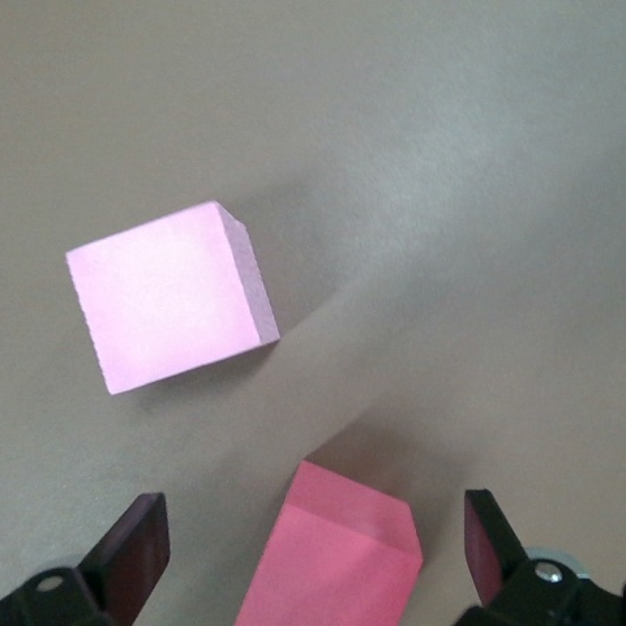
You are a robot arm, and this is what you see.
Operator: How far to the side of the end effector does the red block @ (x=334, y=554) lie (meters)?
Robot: right 0.005
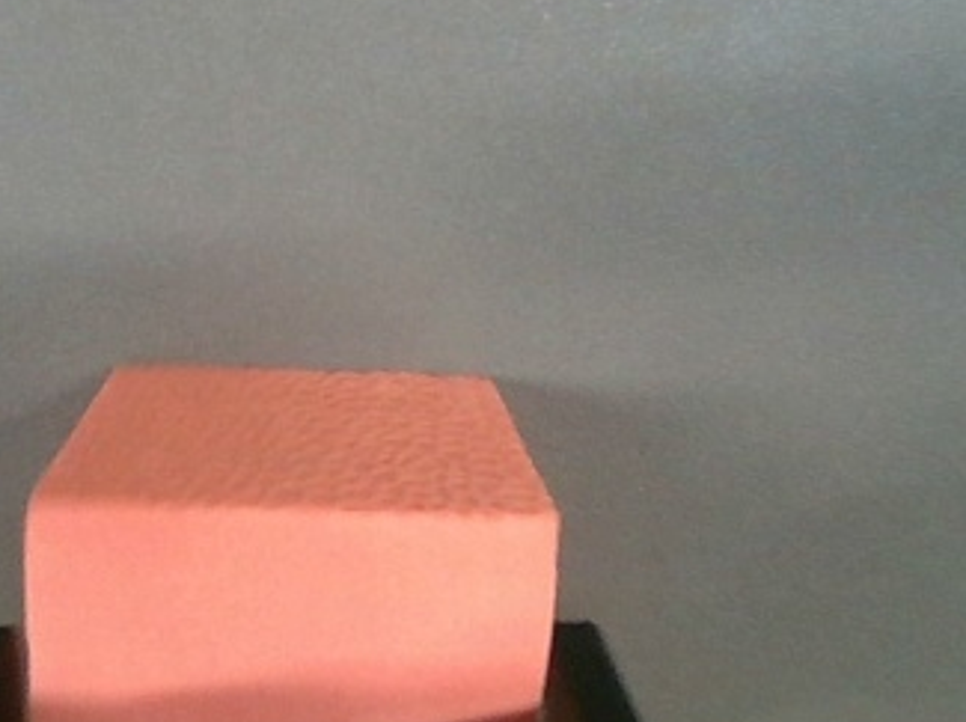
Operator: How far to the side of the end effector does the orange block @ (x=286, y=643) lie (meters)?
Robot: right 0.002
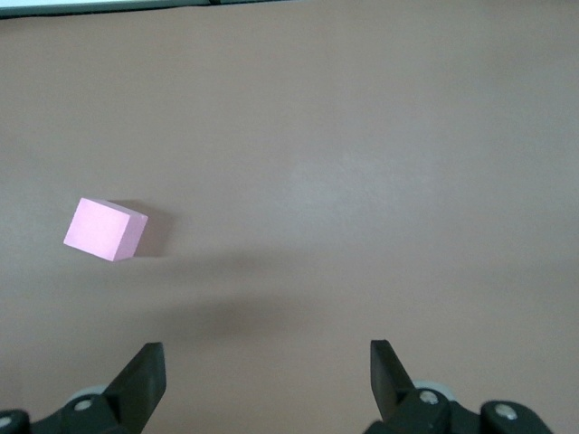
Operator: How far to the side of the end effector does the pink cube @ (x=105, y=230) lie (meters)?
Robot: left 0.207
